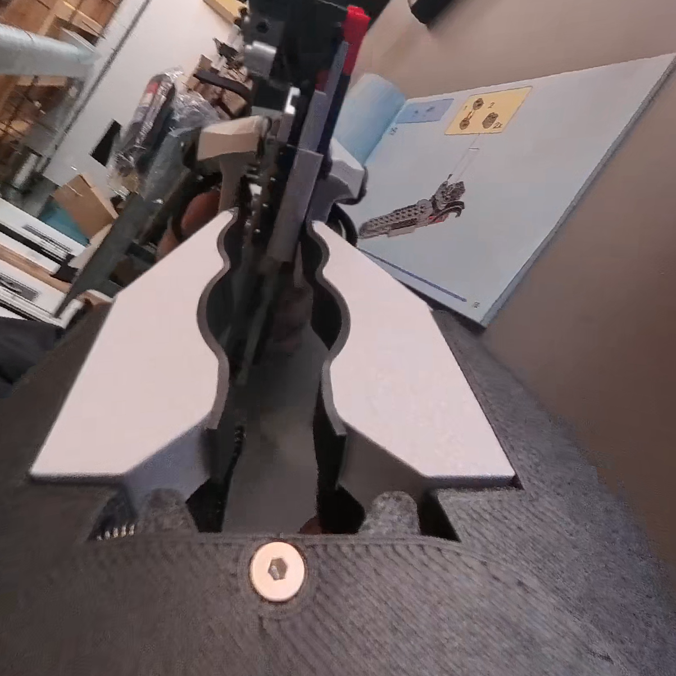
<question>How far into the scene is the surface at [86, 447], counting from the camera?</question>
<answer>roughly 6.6 cm</answer>
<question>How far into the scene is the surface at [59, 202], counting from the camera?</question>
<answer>roughly 237.4 cm</answer>
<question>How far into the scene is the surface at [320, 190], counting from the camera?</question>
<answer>roughly 14.7 cm</answer>
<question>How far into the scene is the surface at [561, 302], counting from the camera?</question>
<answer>roughly 16.9 cm</answer>
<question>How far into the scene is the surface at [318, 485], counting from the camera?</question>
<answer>roughly 21.6 cm</answer>
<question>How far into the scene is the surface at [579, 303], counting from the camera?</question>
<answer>roughly 16.4 cm</answer>
